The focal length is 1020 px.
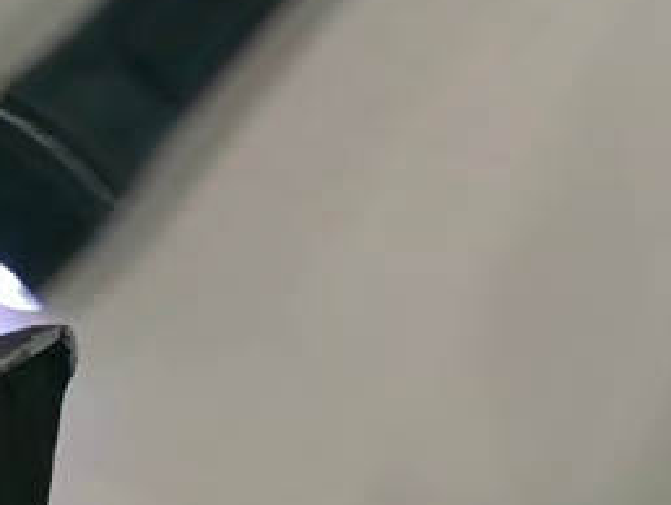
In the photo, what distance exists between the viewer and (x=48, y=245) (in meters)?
0.23

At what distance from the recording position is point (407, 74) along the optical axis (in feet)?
0.93

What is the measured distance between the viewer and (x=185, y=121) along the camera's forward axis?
0.25 meters

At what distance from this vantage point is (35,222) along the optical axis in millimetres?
225

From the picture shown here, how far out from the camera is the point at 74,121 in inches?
9.05

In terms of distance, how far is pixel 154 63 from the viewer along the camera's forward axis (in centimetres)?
24.2

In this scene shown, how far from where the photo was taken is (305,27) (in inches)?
11.20

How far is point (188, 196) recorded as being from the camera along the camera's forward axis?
26.2 centimetres

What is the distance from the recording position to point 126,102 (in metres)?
0.24
